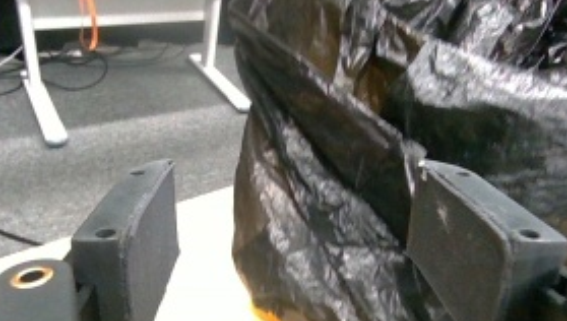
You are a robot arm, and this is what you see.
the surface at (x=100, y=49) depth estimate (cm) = 198.8
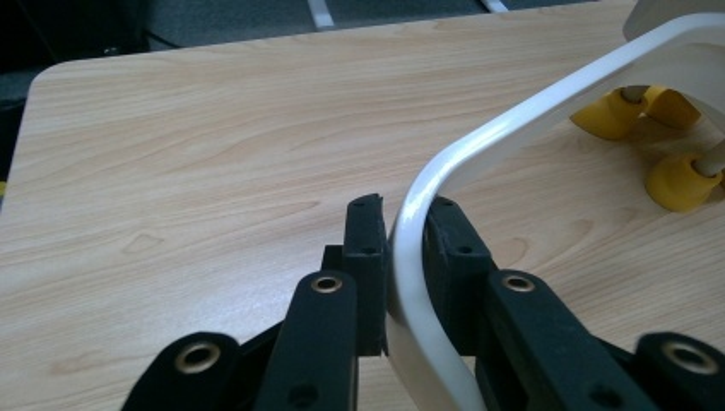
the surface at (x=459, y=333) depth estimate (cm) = 7.9
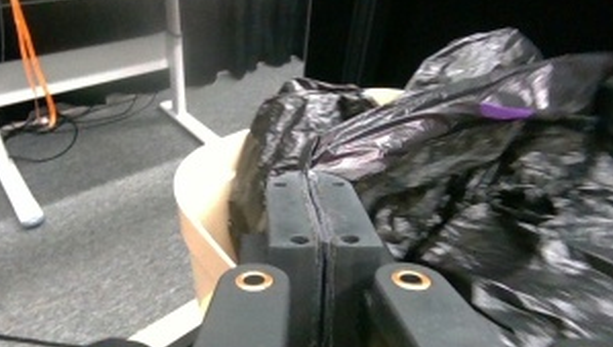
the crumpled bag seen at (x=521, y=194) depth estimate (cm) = 19.8
